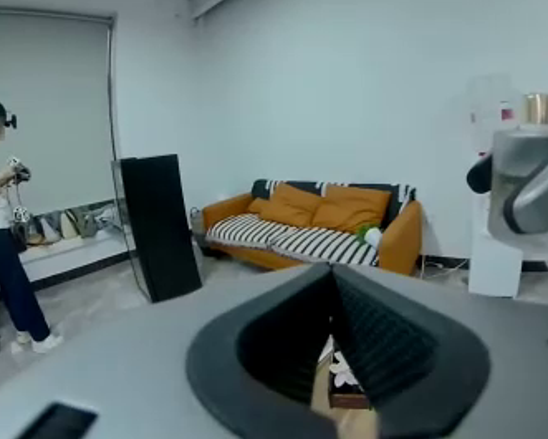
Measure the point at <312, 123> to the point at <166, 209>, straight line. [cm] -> It's about 136 cm.
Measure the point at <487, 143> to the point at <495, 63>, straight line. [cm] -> It's about 58 cm.
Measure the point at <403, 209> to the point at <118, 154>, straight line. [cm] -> It's about 287 cm.
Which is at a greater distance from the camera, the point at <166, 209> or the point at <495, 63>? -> The point at <166, 209> is deeper.
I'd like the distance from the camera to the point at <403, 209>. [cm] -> Estimated at 166 cm.
